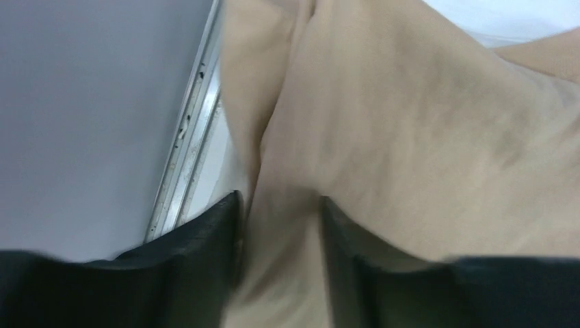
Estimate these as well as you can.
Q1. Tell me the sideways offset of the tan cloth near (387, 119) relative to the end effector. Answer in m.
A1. Just about 0.067 m to the right.

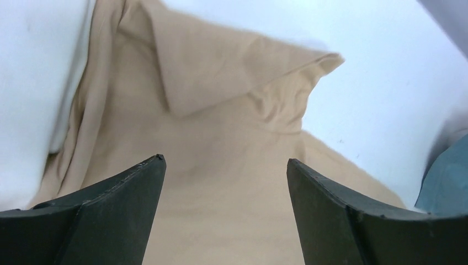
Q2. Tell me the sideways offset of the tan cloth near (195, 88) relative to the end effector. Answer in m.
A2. Just about 0.028 m to the left.

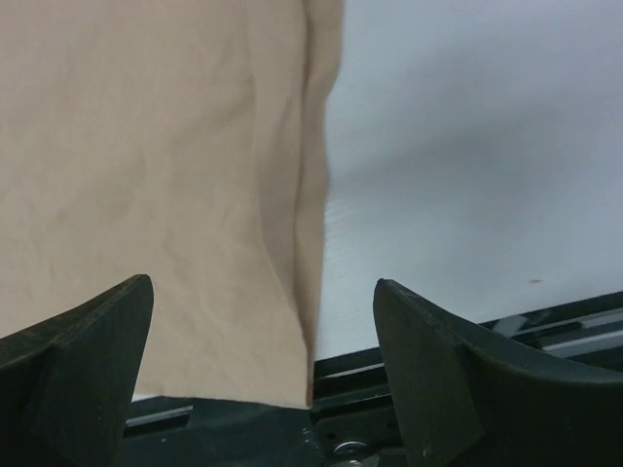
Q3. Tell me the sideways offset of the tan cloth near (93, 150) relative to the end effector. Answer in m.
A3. Just about 0.092 m to the left.

